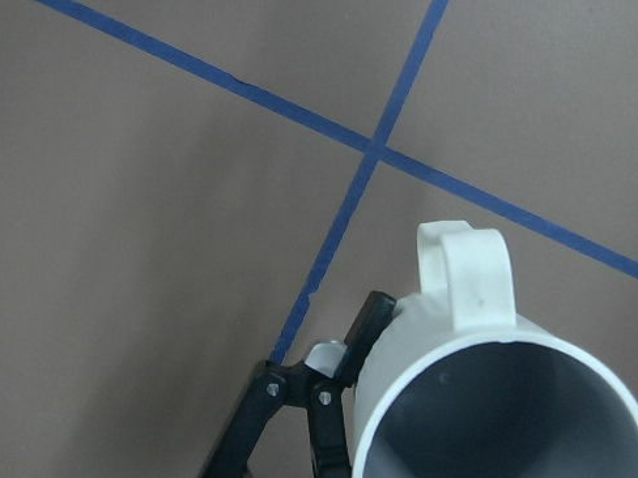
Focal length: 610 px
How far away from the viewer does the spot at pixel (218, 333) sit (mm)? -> 393 mm.
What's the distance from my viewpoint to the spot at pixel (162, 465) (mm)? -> 400 mm.
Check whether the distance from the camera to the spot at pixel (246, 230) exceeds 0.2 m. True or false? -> True.
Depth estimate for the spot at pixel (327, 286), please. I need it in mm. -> 393 mm.
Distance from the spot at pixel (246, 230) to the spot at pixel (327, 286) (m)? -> 0.06 m.
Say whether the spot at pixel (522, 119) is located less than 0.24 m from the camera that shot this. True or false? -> False.
